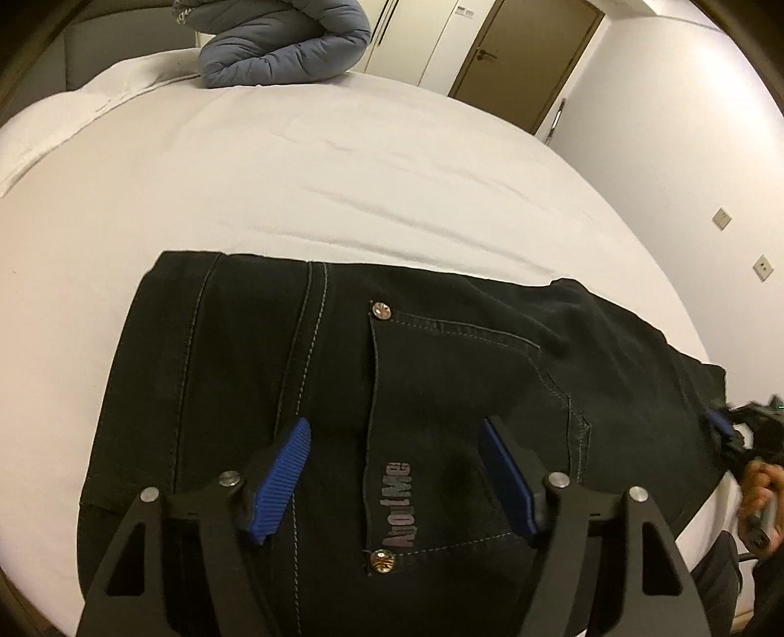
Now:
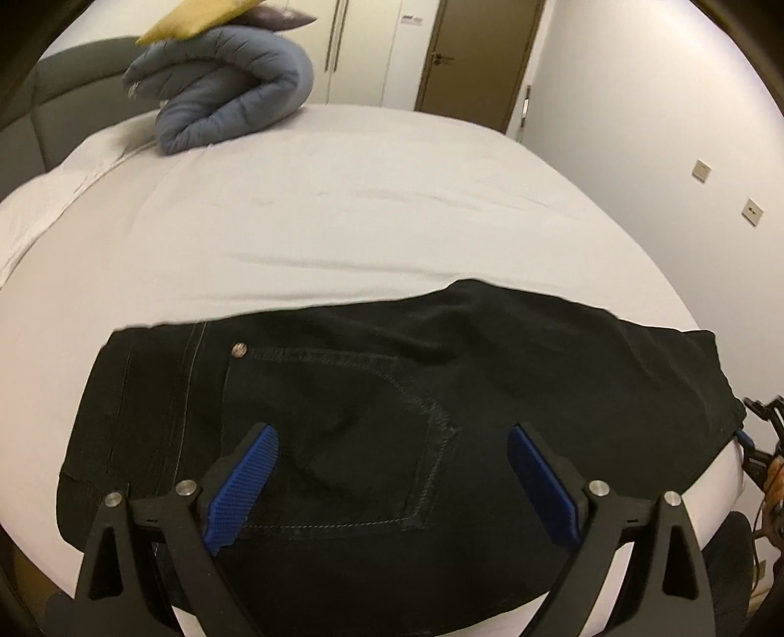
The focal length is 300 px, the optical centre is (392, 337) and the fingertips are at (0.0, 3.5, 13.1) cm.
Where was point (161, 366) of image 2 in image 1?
[261, 318]
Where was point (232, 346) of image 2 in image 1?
[371, 304]
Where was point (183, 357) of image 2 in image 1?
[303, 310]
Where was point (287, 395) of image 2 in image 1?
[450, 377]
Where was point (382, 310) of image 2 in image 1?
[512, 294]
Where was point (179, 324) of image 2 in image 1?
[278, 258]
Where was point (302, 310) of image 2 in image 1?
[446, 277]
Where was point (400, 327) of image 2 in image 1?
[536, 315]
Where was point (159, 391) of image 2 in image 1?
[262, 355]
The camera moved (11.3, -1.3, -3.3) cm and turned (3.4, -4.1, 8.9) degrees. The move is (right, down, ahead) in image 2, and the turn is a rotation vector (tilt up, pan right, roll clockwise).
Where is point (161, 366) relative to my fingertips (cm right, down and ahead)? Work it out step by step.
Same point in image 1: (261, 318)
Lens distortion: too large to triangulate
Depth by eye: about 16.9 cm
Right of the camera: about -16.8 cm
Down from the camera: about 2.1 cm
From the fingertips = (right, down, depth) - fingertips = (-16.8, 2.1, 16.9) - (0.0, 3.5, 13.1) = (-16.8, -1.4, 3.8) cm
Would closing now pinch that exact spot? no
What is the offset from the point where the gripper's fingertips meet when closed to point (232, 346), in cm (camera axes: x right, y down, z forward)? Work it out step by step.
Same point in image 1: (371, 304)
Lens distortion: too large to triangulate
Depth by eye: about 19.2 cm
Right of the camera: about -11.4 cm
Down from the camera: about 0.6 cm
From the fingertips = (right, down, depth) - fingertips = (-11.4, 0.6, 19.2) - (0.0, 3.5, 13.1) = (-11.4, -2.9, 6.1) cm
Would closing now pinch that exact spot? no
